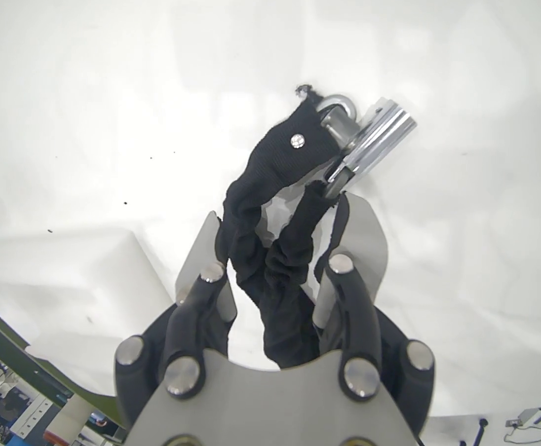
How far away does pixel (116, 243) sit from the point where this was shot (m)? around 0.190 m
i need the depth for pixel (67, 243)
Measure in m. around 0.209 m
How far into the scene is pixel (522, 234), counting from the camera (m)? around 0.127 m
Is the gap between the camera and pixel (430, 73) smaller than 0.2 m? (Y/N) Y
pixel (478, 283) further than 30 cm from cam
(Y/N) N
